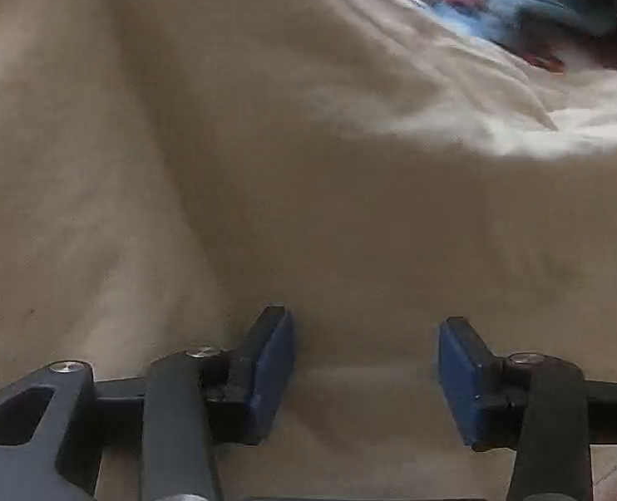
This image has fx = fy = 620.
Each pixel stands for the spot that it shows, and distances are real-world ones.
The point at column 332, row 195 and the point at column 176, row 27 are 6 centimetres apart.
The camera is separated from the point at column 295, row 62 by 15 centimetres.
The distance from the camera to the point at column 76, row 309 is 13 centimetres.
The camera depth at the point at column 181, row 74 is 16 centimetres.
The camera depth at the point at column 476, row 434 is 10 centimetres.
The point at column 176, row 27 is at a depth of 16 centimetres.
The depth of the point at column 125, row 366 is 13 centimetres.
